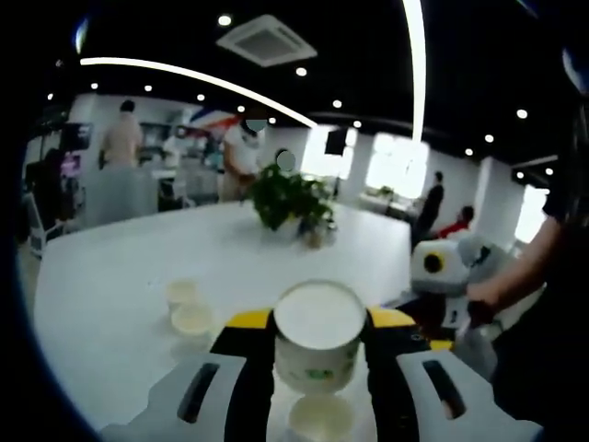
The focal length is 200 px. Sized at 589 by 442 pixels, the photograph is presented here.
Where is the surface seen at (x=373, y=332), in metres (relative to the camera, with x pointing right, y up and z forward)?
(0.028, -0.050, 0.081)

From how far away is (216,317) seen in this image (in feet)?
1.171

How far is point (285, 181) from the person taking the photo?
76.2cm

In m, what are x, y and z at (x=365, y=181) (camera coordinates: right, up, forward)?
(1.411, 1.248, 5.260)

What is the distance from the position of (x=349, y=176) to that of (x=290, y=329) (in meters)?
5.626

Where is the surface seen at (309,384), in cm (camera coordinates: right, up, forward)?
(-0.4, -10.0, 9.5)

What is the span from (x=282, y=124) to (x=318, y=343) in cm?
704.4

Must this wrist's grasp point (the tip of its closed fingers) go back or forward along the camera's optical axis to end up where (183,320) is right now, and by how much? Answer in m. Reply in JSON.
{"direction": "forward", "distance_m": 0.110}

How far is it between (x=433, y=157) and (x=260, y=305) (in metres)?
5.526

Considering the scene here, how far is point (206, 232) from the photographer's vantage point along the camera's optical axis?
0.754 metres

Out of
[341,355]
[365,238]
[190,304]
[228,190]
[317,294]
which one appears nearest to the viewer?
[341,355]

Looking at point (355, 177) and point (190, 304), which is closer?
point (190, 304)

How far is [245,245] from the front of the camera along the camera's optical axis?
725 mm

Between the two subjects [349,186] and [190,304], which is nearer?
[190,304]

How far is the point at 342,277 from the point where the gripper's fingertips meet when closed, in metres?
0.538

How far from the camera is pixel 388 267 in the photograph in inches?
30.36

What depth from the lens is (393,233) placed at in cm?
134.1

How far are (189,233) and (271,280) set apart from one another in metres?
0.448

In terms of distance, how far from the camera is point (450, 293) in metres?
0.184

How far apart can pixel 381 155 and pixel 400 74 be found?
2.825m

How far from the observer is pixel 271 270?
0.601 meters

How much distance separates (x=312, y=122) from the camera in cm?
554.9

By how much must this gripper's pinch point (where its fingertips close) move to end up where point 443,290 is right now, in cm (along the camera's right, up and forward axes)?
(15.5, -2.5, 6.5)

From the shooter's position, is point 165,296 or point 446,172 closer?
point 165,296

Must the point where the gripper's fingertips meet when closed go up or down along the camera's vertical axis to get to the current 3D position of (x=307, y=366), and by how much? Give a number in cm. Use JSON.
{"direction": "down", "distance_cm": 2.8}

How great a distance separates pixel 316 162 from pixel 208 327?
5.870 metres

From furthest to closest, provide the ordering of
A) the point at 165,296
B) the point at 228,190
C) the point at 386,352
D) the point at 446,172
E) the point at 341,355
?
the point at 446,172, the point at 228,190, the point at 165,296, the point at 341,355, the point at 386,352
